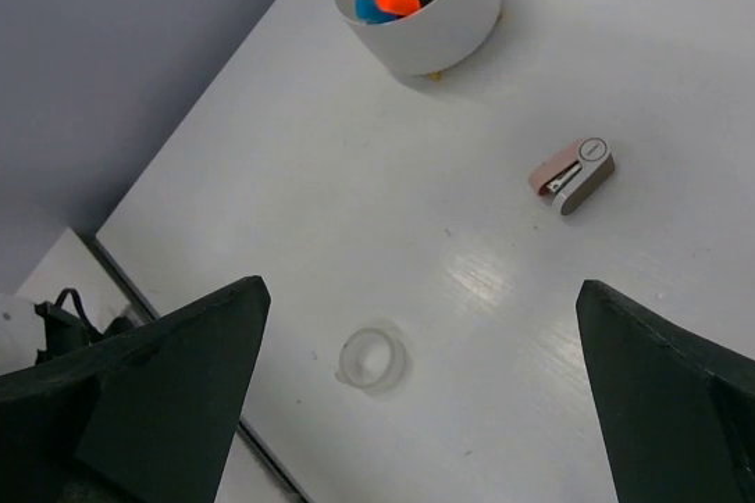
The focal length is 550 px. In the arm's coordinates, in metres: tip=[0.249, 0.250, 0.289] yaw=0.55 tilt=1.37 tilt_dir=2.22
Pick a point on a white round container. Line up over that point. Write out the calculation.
White round container: pixel (426, 42)
Going straight down, the gripper lands at: (601, 418)
Error right in the image ~ -0.101 m
Error up in the image ~ 0.315 m
Image right, in the arm's axes = (cos(yaw), sin(yaw)) = (cos(0.55), sin(0.55)) = (0.853, 0.523)
Image up, in the arm's axes = (-sin(yaw), cos(yaw)) = (-0.523, 0.853)
Move = error right * image right + error up * image up = -0.101 * (0.853, 0.523) + 0.315 * (-0.523, 0.853) = (-0.251, 0.216) m
Goal = tip + move = (0.249, 0.250) + (-0.251, 0.216) = (-0.002, 0.466) m
Distance to move = sqrt((-0.251)**2 + 0.216**2) = 0.331 m
Lined up already (within 0.02 m)? 0.331 >= 0.02, so no
